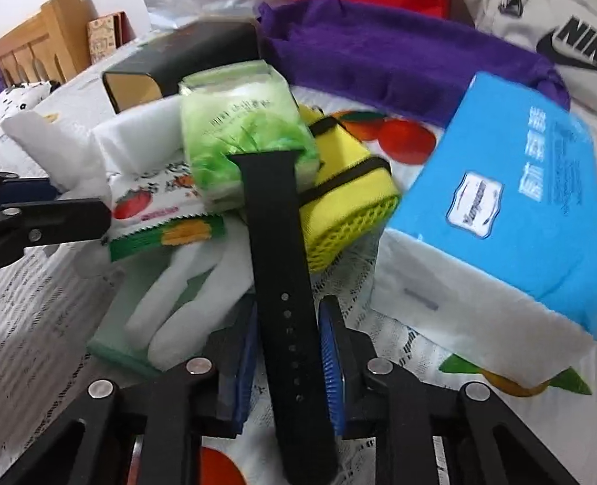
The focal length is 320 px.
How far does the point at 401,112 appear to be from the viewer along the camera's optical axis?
224mm

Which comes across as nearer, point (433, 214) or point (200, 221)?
point (433, 214)

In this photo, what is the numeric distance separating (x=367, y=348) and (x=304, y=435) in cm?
4.1

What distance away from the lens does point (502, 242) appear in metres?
0.086

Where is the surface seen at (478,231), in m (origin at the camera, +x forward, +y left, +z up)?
(0.090, -0.056, 0.003)

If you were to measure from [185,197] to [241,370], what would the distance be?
9.3 cm

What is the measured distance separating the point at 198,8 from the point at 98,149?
15.26 inches

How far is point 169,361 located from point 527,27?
457 millimetres

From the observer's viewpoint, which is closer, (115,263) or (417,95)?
(115,263)

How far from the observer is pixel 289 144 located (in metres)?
0.135

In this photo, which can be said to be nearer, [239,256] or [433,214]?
[433,214]

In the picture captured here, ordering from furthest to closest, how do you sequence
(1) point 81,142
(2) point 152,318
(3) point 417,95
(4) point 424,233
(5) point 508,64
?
(5) point 508,64 > (3) point 417,95 > (1) point 81,142 > (2) point 152,318 > (4) point 424,233

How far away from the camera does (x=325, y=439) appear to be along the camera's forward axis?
0.099 meters

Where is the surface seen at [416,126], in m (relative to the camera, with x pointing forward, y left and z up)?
(0.218, -0.089, 0.085)

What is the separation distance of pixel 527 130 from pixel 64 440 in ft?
0.652

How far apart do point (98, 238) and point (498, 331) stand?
0.166 metres

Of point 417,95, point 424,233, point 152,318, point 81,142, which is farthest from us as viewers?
point 417,95

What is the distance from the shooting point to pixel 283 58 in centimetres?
24.6

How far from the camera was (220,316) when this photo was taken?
0.380 ft

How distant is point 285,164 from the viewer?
12.9 centimetres

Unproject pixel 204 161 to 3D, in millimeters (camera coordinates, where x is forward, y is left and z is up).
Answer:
(129, 40, 34)

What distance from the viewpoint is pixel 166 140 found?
0.160 m

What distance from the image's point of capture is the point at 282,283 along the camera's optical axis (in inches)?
4.59
